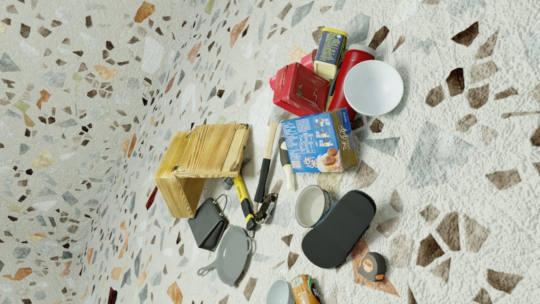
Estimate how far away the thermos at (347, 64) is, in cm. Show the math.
Edge pixels: (373, 49), (349, 120)
Physical size across the line of sight ≈ 20.8 cm
Apparent size = sqrt((373 - 349)^2 + (120 - 49)^2) = 75 px
Focal length ≈ 390 px
Depth = focal length * physical size / apparent size = 390 * 20.8 / 75 = 108.2 cm
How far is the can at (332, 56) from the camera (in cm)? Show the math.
Edge pixels: (336, 29), (324, 77)
Physical size across the line of sight ≈ 14.8 cm
Apparent size = sqrt((336 - 324)^2 + (77 - 29)^2) = 49 px
Depth = focal length * physical size / apparent size = 390 * 14.8 / 49 = 117.8 cm
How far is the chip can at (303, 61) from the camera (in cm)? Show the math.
Edge pixels: (268, 82), (317, 51)
Physical size across the line of sight ≈ 19.6 cm
Apparent size = sqrt((317 - 268)^2 + (82 - 51)^2) = 58 px
Depth = focal length * physical size / apparent size = 390 * 19.6 / 58 = 131.8 cm
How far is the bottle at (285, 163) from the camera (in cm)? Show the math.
Edge pixels: (280, 138), (292, 190)
Physical size across the line of sight ≈ 16.9 cm
Apparent size = sqrt((292 - 280)^2 + (190 - 138)^2) = 53 px
Depth = focal length * physical size / apparent size = 390 * 16.9 / 53 = 124.4 cm
